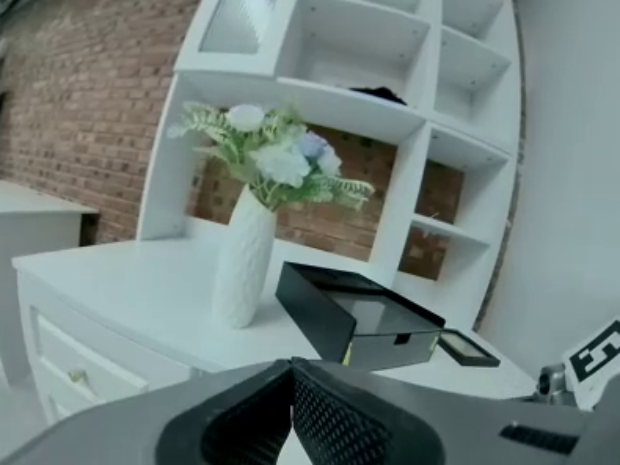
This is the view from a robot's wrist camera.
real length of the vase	0.174 m.
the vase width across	0.069 m.
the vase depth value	0.300 m.
